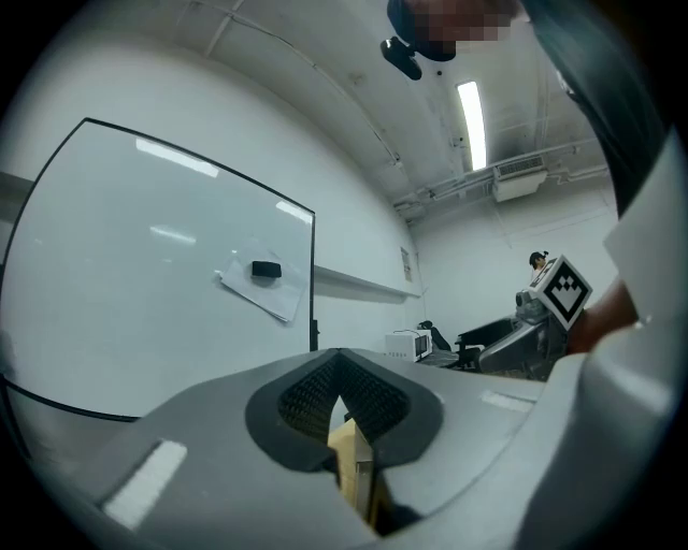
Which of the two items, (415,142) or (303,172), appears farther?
(415,142)

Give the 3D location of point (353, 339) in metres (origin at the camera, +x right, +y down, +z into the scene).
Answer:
(0.097, 0.604, 1.387)

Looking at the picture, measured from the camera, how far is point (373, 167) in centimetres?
209.8

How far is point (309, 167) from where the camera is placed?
1217 millimetres

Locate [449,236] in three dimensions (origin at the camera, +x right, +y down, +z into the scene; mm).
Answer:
(2171, -728, 2884)

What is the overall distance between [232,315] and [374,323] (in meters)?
1.500

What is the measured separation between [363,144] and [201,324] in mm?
2384

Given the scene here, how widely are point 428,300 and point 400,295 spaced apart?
0.930m

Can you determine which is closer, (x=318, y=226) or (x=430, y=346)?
(x=318, y=226)

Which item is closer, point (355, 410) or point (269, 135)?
point (355, 410)

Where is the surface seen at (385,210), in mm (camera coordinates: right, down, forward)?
(694, -1016, 2469)

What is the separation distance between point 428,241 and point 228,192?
3491 mm

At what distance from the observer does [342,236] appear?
4.433 ft

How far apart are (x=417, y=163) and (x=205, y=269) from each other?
2.938 meters

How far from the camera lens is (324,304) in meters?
1.224

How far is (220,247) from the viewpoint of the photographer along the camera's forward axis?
475 mm

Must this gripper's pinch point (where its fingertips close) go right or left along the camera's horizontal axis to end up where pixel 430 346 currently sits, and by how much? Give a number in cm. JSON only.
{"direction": "right", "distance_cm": 92.9}

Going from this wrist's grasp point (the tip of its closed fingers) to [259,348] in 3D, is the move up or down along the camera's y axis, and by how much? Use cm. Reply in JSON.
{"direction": "down", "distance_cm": 21.6}

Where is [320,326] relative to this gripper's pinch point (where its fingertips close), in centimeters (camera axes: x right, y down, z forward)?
(-16.4, 33.6, 103.3)

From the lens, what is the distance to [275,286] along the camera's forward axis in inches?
24.14

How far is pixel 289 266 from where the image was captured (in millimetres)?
684

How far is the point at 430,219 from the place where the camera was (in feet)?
10.482

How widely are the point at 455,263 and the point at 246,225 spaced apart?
334.4 centimetres

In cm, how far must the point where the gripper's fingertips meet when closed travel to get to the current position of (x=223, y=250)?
57.0

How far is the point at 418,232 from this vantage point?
131.00 inches

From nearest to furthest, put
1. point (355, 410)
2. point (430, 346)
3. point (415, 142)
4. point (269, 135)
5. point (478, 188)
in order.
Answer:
point (355, 410) → point (269, 135) → point (430, 346) → point (415, 142) → point (478, 188)

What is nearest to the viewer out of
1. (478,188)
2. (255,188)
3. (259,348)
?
(259,348)
